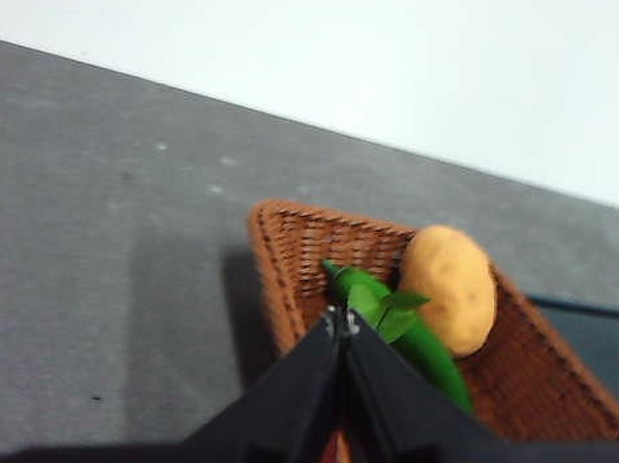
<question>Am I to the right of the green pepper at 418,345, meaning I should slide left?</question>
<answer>No</answer>
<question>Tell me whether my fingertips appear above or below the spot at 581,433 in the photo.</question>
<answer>Above</answer>
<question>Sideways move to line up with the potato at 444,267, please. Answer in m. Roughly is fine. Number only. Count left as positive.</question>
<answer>-0.07</answer>
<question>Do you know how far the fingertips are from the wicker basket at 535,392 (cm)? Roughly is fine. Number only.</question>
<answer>28</answer>
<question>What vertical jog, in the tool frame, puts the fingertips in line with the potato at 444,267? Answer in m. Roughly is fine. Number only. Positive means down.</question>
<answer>0.10</answer>
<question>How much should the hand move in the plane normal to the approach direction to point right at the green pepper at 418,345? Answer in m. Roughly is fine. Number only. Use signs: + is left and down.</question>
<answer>(-0.04, 0.13)</answer>
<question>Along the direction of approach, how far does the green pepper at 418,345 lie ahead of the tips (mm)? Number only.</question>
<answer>201</answer>
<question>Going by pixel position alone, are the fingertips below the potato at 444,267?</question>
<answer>Yes</answer>
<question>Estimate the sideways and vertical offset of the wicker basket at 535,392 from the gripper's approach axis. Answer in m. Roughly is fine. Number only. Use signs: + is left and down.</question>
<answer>(-0.12, 0.16)</answer>
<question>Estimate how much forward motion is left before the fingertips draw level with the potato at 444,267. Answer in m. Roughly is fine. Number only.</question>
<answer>0.24</answer>
